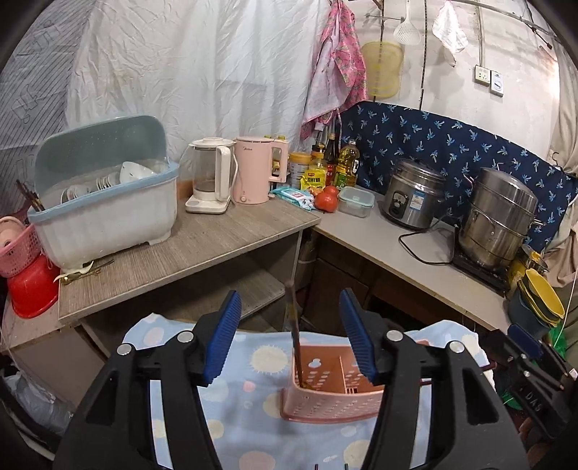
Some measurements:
[request] Out of the point at x=268, y=337 and the point at x=421, y=308, which is closer in?
[reply] The point at x=268, y=337, I think.
[request] Ranking the point at x=314, y=61 and the point at x=120, y=225 by distance from the camera, which comes out farther?
[reply] Farther: the point at x=314, y=61
[request] Camera distance of the point at x=467, y=246, in centimetres?
[reply] Depth: 60.8cm.
[request] Under 39cm from the camera, the point at x=366, y=195? Return a boolean.
[reply] false
[request] distance from the point at x=314, y=61 to the point at x=120, y=225, in centimetres?
[reply] Close to 112.9cm.
[request] Please tell me the depth of the point at x=457, y=250 as seen from the camera. (Unit: centimetres)
[reply] 64.0cm, roughly.
